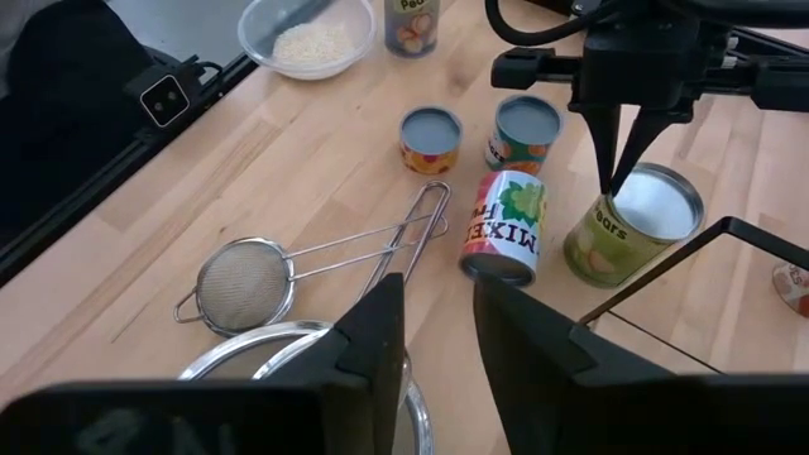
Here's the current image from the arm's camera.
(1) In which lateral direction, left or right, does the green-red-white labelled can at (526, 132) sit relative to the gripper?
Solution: Right.
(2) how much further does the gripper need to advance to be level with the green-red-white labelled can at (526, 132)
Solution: 0.296 meters.
